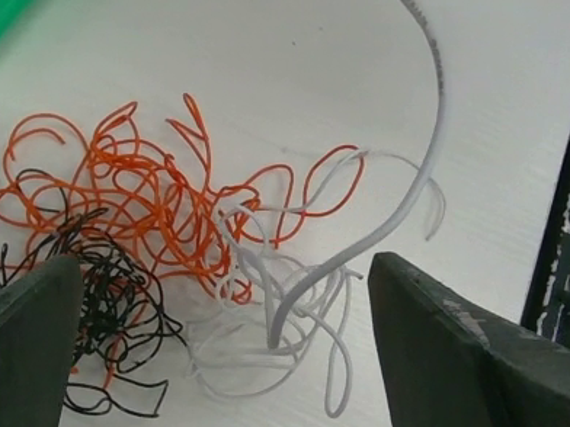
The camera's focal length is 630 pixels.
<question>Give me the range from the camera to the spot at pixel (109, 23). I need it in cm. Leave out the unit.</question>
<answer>35.8</answer>
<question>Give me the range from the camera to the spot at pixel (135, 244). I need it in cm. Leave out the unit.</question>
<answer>31.4</answer>
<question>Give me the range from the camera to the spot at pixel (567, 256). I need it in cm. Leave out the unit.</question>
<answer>36.0</answer>
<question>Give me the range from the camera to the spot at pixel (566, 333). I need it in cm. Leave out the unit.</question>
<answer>34.5</answer>
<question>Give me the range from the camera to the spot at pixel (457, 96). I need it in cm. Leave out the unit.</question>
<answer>38.1</answer>
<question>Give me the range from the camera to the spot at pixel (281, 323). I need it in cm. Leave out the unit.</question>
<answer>32.1</answer>
